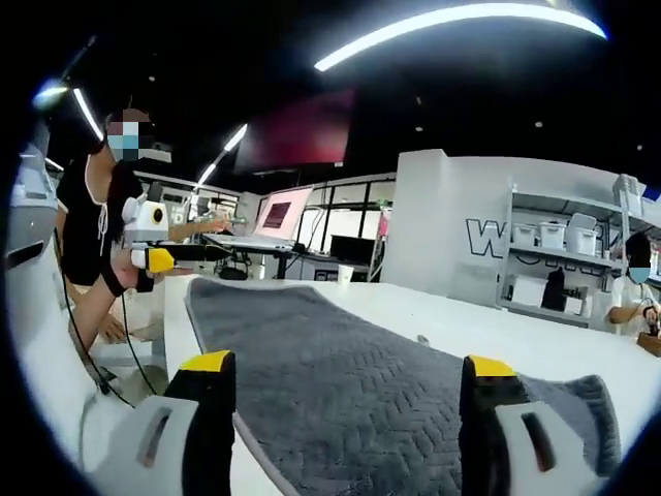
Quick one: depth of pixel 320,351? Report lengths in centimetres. 28.4
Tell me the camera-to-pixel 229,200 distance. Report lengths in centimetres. 553.3
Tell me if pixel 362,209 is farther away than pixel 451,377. Yes
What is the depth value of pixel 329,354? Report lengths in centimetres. 27.9
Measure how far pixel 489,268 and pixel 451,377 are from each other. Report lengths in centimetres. 259.0
